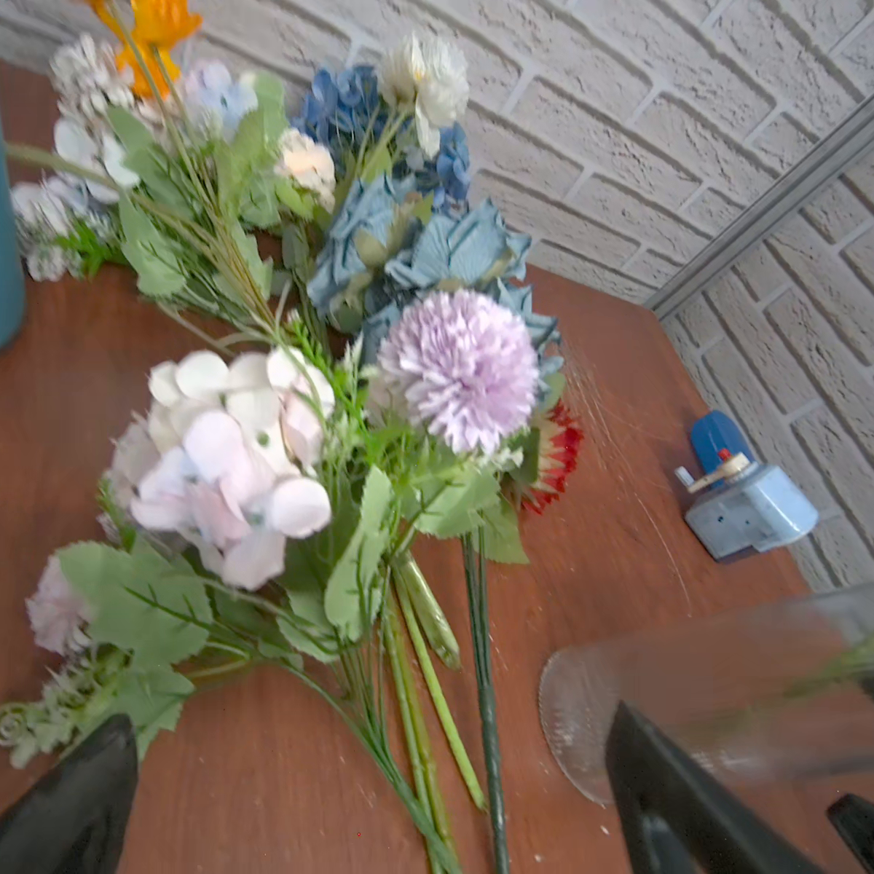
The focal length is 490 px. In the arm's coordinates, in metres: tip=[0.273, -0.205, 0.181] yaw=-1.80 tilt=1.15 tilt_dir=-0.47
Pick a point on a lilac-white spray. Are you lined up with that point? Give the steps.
Lilac-white spray: pixel (231, 468)
Going straight down, the gripper lands at: (196, 785)
Gap right in the picture ≈ -0.029 m, ignoring height (the point only appears right of the landing spot because of the viewpoint)
Gap up in the picture ≈ 0.072 m
Picture right, in the arm's axes = (cos(yaw), sin(yaw)) = (cos(-1.80), sin(-1.80)) = (-0.227, -0.974)
Picture up, in the arm's axes = (-sin(yaw), cos(yaw)) = (0.974, -0.227)
Move = gap right × picture right + gap up × picture up = -0.029 × (-0.227, -0.974) + 0.072 × (0.974, -0.227) = (0.077, 0.012) m
Target = tip + move = (0.273, -0.205) + (0.077, 0.012) = (0.350, -0.193) m
Distance to move = √(0.077² + 0.012²) = 0.078 m
Lined up (within 0.02 m)? 0.078 ≥ 0.02, so no
